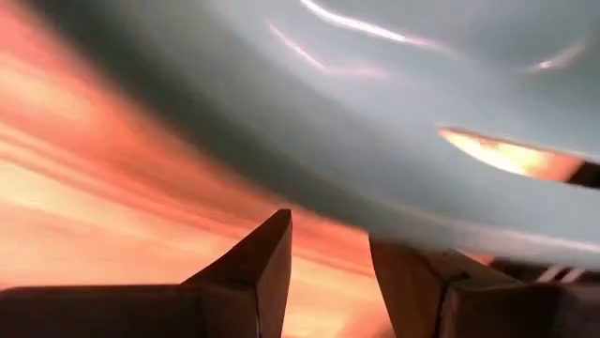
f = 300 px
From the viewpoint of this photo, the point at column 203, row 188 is 11cm away.
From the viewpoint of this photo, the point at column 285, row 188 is 11cm away.
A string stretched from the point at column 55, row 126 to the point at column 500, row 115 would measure 15cm.
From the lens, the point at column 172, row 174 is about 10cm away.
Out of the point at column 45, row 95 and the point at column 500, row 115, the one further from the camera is the point at column 500, row 115.
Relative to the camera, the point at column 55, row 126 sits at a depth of 9cm.
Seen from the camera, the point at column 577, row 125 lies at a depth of 12cm.
